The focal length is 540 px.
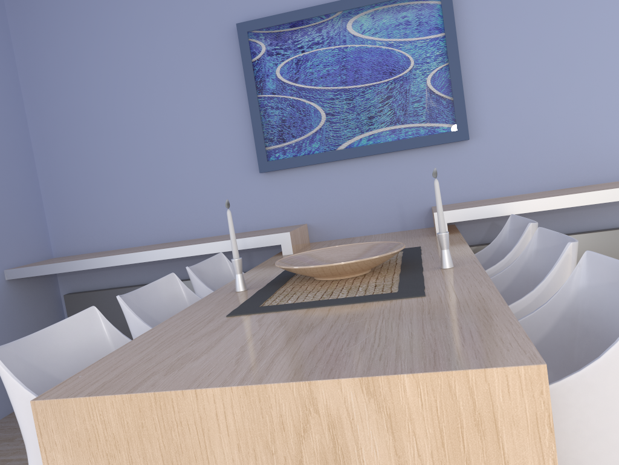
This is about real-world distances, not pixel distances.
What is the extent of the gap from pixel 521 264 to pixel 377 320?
951 mm

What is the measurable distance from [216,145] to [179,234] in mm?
635

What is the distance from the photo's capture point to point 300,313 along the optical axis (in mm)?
1517

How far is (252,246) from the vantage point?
9.68 feet

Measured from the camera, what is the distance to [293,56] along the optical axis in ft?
10.4

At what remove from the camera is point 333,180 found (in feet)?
10.8

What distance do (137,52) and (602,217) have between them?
9.78 feet

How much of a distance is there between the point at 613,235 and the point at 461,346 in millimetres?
2342

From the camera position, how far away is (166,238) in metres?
3.55

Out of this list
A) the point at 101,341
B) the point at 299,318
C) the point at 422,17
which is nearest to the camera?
the point at 299,318

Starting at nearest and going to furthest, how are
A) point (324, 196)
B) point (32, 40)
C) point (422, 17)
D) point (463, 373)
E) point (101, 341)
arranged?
point (463, 373) < point (101, 341) < point (422, 17) < point (324, 196) < point (32, 40)

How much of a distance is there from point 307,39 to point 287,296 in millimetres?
1923

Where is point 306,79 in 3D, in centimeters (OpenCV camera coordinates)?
(-2, -90, 318)

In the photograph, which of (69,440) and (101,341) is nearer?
(69,440)

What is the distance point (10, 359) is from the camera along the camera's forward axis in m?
1.40

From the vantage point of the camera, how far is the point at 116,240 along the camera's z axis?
362cm

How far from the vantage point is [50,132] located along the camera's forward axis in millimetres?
3628

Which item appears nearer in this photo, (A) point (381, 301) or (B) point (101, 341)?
(A) point (381, 301)

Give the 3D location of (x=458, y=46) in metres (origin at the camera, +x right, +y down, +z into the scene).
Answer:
(0.85, -1.06, 3.05)

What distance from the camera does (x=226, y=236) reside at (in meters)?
3.30

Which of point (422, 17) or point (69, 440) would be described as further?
point (422, 17)

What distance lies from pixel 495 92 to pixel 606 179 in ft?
2.56

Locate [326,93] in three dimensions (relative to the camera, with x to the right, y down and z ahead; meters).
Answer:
(0.10, -0.82, 3.16)
